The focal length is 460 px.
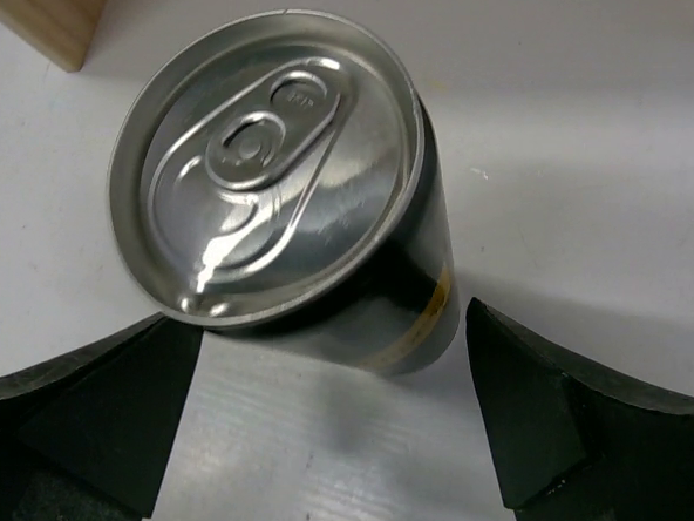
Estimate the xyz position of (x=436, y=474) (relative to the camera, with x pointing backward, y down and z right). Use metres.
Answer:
(-0.183, 0.085, 0.036)

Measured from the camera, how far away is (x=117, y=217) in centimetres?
7.7

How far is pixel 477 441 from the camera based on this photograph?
0.182m

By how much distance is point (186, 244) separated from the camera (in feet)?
0.236

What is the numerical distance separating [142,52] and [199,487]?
0.274 m

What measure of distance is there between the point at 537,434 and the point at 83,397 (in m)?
0.088

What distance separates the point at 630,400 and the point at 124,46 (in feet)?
1.179

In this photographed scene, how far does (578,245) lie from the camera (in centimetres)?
19.1

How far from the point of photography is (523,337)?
110 mm

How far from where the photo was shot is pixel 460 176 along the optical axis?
216mm

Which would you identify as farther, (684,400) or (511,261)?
(511,261)

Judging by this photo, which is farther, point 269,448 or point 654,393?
point 269,448

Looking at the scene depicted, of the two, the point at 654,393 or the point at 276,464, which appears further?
the point at 276,464

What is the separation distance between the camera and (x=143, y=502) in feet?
0.360

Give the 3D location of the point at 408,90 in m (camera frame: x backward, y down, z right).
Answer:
(-0.067, -0.025, 0.009)

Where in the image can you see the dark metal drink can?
[280,177]

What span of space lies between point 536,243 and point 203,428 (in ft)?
0.570

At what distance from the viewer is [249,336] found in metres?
0.072
